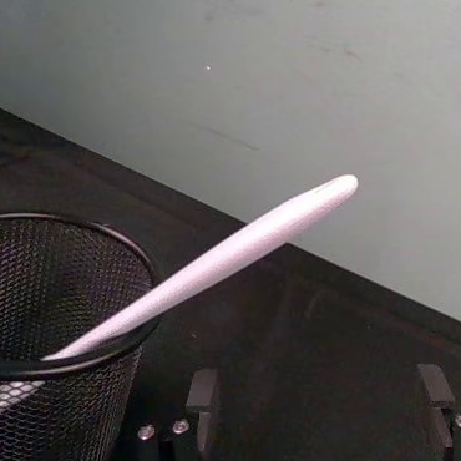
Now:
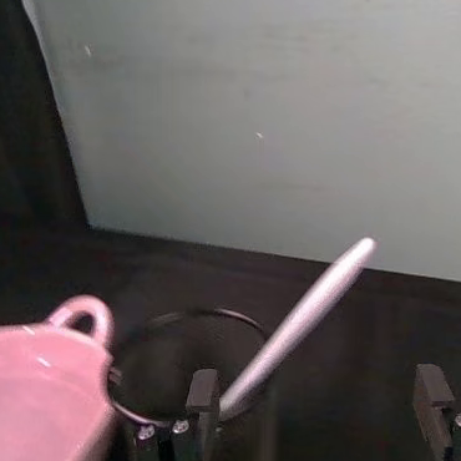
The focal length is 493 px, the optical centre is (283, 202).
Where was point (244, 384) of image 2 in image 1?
[107, 329]
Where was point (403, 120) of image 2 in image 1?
[362, 104]
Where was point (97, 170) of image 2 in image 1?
[10, 44]
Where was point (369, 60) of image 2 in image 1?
[350, 28]
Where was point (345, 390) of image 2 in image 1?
[225, 369]
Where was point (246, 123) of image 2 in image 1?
[196, 50]
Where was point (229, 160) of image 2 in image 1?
[166, 84]
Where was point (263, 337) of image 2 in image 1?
[151, 278]
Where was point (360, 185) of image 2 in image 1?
[296, 157]
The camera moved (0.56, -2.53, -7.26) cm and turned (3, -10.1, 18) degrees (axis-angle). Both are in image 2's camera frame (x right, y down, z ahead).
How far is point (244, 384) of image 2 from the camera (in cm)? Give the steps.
In image 1: (107, 329)
Lens distortion: small
Corrected for the turn = (107, 329) rotated by (-3, 10.1, -18) degrees = (247, 385)
Disparity in x = 247 - 244 = 3 px, too small to triangulate
Estimated depth ≈ 24.0 cm
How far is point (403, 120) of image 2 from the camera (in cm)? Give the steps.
In image 1: (362, 104)
Lens distortion: small
Corrected for the turn = (362, 104) rotated by (-3, 10.1, -18) degrees = (420, 93)
Disparity in y = 93 - 120 = -27 px
Pixels from centre = 93 - 202 = -109 px
Depth = (focal length * move down - pixels from centre * move ahead) / disparity = (493 * (-2.53) - (-109) * (-7.26)) / (-27) = (-1247.29 - 791.34) / (-27) = -2038.63 / (-27) = 75.5 cm
